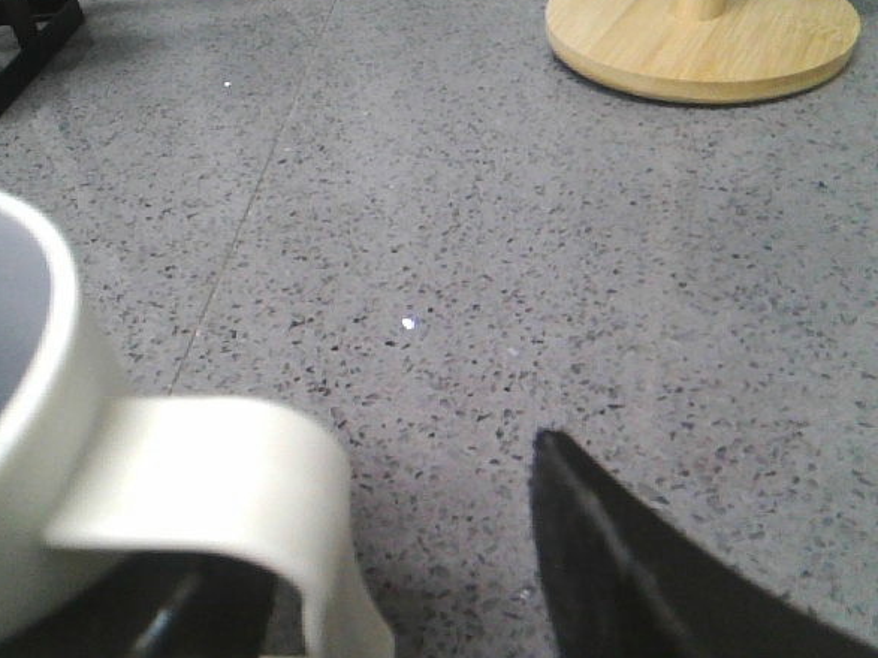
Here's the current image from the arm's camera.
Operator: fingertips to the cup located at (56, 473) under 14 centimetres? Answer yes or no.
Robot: yes
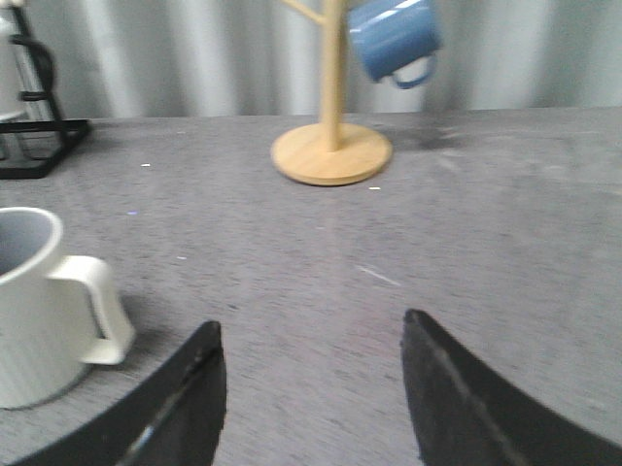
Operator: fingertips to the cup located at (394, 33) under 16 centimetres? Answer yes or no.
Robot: no
